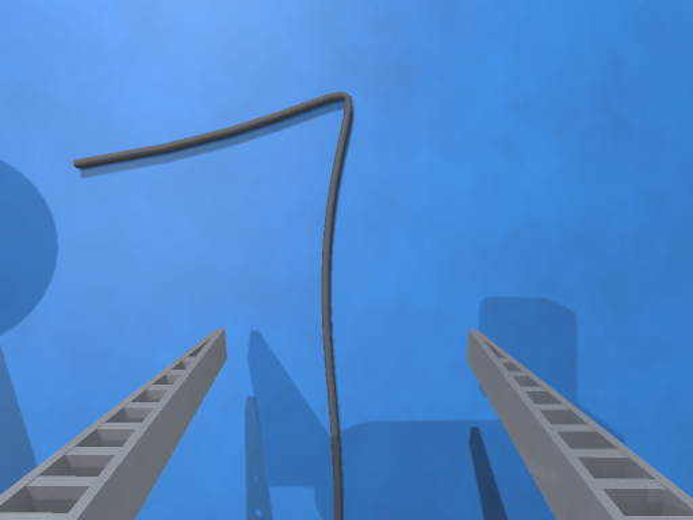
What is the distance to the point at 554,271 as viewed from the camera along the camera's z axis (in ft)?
0.653

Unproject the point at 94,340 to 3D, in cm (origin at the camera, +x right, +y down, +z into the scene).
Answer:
(-11.4, 3.6, 17.0)

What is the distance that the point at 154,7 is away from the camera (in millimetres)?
179

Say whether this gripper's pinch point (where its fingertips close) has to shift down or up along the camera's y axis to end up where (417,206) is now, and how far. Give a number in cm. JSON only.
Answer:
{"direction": "up", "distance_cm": 6.2}

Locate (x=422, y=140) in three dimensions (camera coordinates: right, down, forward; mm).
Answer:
(39, -61, 193)

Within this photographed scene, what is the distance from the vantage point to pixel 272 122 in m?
0.182

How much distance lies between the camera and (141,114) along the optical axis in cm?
17.6

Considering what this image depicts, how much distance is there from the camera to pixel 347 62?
189 millimetres

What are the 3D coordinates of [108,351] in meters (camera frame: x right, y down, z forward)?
(-0.108, 0.041, 0.171)

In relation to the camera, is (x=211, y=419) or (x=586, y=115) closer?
(x=211, y=419)

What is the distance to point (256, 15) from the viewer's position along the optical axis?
0.184m

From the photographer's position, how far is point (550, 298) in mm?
198

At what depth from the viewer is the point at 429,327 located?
0.622ft

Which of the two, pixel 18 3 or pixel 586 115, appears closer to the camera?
pixel 18 3

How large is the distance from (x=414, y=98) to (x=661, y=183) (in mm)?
146

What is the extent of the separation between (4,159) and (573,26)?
290mm

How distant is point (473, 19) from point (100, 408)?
26.3cm

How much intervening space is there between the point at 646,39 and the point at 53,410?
1.167 ft

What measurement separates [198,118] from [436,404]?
18.1 cm

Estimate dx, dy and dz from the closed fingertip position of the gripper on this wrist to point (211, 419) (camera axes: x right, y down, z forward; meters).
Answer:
(-0.063, 0.039, 0.020)

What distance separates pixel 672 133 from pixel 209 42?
0.252m

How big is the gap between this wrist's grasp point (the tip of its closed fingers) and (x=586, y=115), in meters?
0.179

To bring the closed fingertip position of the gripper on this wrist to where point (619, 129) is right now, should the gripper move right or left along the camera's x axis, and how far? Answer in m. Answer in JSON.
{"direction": "right", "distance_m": 0.150}

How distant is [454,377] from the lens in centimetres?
19.0
